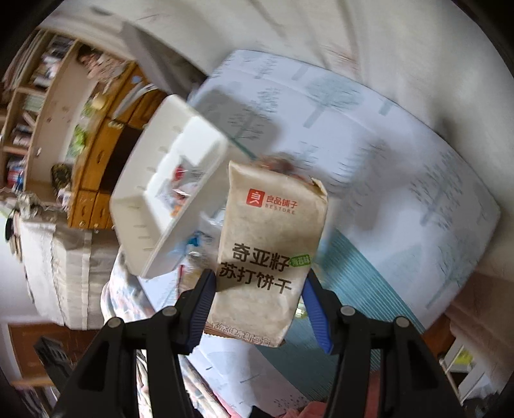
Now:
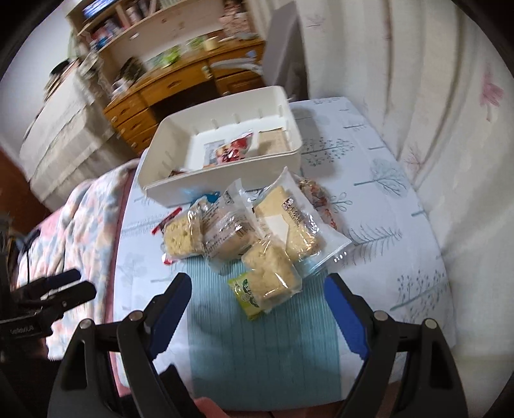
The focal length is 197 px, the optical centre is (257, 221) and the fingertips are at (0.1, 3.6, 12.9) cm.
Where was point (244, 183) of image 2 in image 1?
[207, 211]
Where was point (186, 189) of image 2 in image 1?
[172, 250]
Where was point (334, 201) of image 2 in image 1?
[300, 158]
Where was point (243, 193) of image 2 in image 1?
[214, 222]
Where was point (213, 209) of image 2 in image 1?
[203, 254]
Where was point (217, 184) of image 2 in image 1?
[189, 226]
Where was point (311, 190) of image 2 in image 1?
[268, 168]
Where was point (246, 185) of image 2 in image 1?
[209, 211]
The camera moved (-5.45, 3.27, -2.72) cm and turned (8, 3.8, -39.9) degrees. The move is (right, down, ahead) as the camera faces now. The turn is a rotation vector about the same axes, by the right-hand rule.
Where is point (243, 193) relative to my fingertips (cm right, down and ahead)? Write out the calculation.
In image 1: (214, 222)
Lens distortion: small
Corrected for the turn = (214, 222) rotated by (-8, -3.8, 39.9) degrees = (201, 215)
Parallax in x = 201 − 243 = -42 px
Pixels from centre = 201 − 257 = -56 px
Depth = (focal length × move right − pixels from centre × move ahead) ÷ parallax = (197 × (-5.45) − (-56) × (-2.72)) ÷ (-42) = (-1073.65 − 152.32) ÷ (-42) = -1225.97 ÷ (-42) = 29.2 cm
Right of the camera ≈ -2.2 cm
Down from the camera ≈ -4.2 cm
From the fingertips = (right, down, depth) − fingertips = (-2.2, -4.2, 29.2) − (0.1, 3.6, 12.9) = (-2.3, -7.8, 16.3) cm
Would closing now pinch that exact spot? no
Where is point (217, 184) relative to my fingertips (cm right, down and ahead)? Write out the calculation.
In image 1: (189, 226)
Lens distortion: small
Corrected for the turn = (189, 226) rotated by (-8, -3.8, 39.9) degrees = (179, 202)
Parallax in x = 179 − 217 = -38 px
Pixels from centre = 179 − 257 = -78 px
Depth = (focal length × move right − pixels from centre × move ahead) ÷ parallax = (197 × (-5.45) − (-78) × (-2.72)) ÷ (-38) = (-1073.65 − 212.16) ÷ (-38) = -1285.81 ÷ (-38) = 33.8 cm
Right of the camera ≈ -7.2 cm
Down from the camera ≈ -6.6 cm
From the fingertips = (right, down, depth) − fingertips = (-7.2, -6.6, 33.8) − (0.1, 3.6, 12.9) = (-7.3, -10.2, 20.9) cm
Would closing now pinch that exact spot? no
